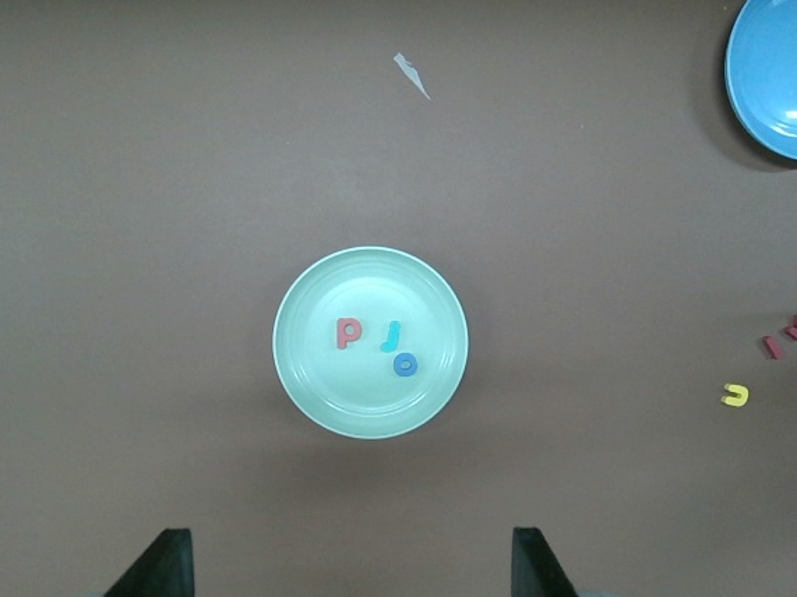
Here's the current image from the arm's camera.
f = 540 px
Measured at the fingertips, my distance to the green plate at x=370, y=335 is 405 mm.
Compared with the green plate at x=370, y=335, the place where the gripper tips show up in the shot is lower.
